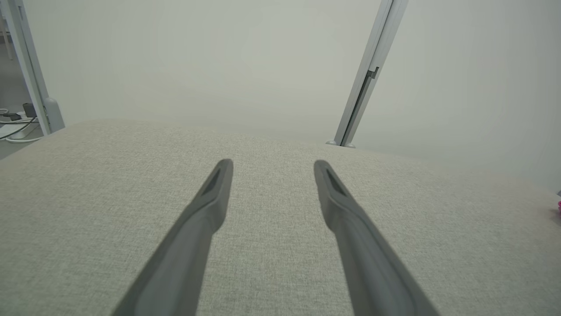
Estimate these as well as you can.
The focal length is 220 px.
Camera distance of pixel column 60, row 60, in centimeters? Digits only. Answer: 62.1
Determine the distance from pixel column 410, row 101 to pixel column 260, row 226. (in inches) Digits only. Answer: 26.9
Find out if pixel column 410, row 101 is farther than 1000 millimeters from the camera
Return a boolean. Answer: false
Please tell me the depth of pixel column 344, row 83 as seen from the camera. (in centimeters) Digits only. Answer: 66.2
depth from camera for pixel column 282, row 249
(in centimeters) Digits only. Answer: 21.0
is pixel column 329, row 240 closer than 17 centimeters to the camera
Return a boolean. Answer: false
